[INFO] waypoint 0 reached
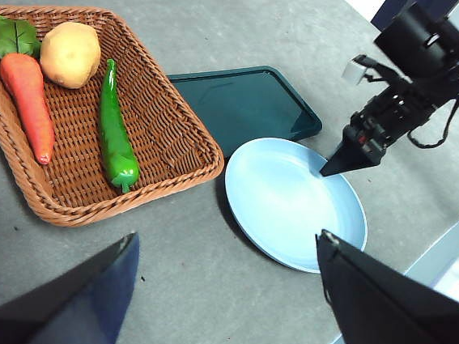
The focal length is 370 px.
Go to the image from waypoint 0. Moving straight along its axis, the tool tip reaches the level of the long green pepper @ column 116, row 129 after 27.2 centimetres.
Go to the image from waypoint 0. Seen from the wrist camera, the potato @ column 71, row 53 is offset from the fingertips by 17.6 centimetres left.
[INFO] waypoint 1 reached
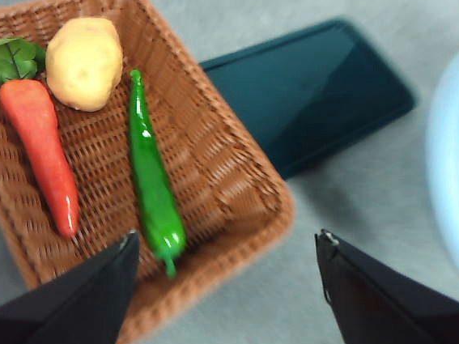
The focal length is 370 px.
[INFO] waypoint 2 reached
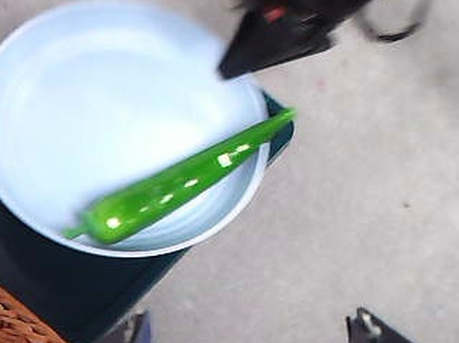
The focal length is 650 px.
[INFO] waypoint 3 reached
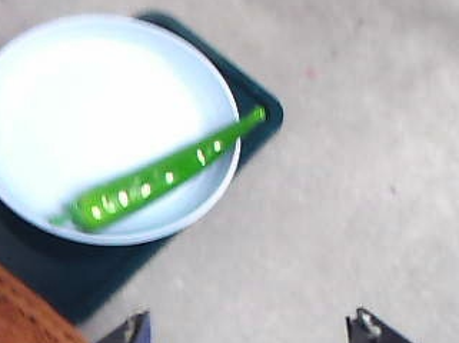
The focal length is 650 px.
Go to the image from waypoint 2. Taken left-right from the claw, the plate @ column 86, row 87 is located 13.2 centimetres left.
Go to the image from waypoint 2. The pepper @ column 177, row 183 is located 34.2 centimetres from the end effector's fingertips.
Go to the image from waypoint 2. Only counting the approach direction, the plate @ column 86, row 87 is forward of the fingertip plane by 39.9 centimetres.
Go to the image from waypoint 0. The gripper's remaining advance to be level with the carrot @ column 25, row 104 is 25.7 centimetres.
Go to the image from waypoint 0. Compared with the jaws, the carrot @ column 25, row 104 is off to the left.
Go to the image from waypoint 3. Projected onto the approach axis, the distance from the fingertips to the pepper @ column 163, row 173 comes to 36.2 centimetres.
